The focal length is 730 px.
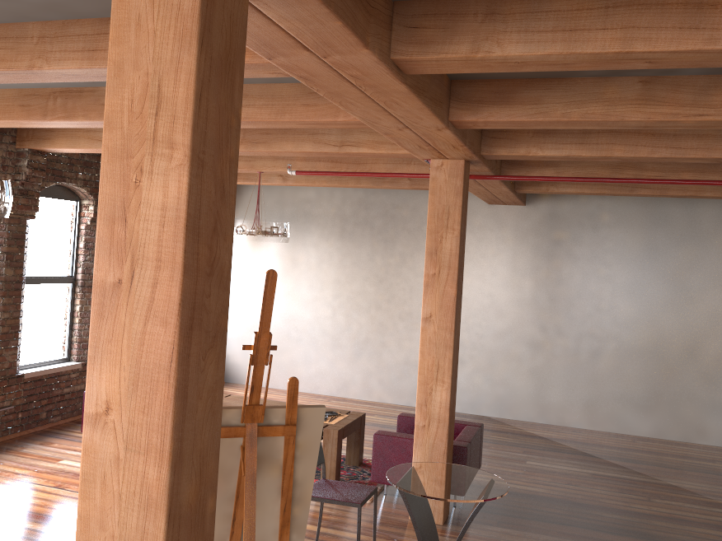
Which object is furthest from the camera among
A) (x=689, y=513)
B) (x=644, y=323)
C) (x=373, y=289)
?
(x=373, y=289)

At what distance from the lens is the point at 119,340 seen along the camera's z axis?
203 centimetres

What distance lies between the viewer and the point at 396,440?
263 inches

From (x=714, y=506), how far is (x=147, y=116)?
7.16 meters

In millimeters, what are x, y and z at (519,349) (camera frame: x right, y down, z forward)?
(2276, 1132, 10622)

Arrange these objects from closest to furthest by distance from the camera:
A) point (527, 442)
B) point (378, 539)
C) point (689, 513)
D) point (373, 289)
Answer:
point (378, 539) → point (689, 513) → point (527, 442) → point (373, 289)

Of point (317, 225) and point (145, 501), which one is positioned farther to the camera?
point (317, 225)

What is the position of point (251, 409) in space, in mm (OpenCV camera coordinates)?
(-446, 567, 2986)

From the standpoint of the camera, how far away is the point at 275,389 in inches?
459

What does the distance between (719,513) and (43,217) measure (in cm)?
774

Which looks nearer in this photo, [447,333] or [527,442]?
[447,333]

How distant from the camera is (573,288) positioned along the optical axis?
10.4m

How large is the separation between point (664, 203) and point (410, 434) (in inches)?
215

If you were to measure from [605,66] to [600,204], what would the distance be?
7395 mm

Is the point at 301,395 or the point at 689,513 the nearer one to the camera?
the point at 689,513

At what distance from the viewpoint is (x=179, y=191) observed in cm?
197

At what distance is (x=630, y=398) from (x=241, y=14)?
931cm

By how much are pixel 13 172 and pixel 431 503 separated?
537 cm

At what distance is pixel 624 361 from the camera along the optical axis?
402 inches

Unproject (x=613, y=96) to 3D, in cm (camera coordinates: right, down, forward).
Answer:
(152, -105, 442)

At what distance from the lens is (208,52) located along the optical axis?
2.02m

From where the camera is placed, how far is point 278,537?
325 cm

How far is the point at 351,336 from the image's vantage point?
448 inches
